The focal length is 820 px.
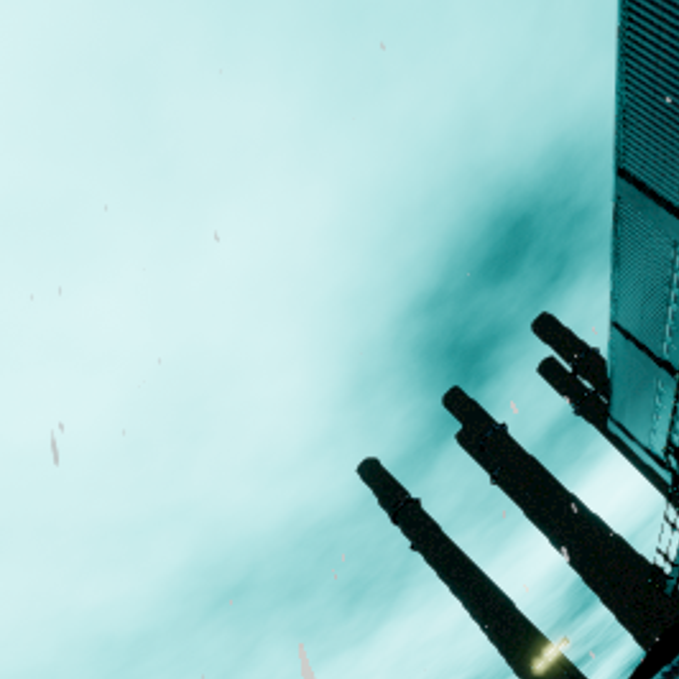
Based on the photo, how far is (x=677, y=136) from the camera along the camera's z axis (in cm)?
2150

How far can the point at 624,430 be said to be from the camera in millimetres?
36810

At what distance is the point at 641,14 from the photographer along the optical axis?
20.2m

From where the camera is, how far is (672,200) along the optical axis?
23263 mm

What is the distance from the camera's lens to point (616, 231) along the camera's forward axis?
26.7 m

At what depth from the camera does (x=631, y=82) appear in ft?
71.9

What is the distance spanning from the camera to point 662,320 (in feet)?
91.1

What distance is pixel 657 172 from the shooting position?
2315 centimetres
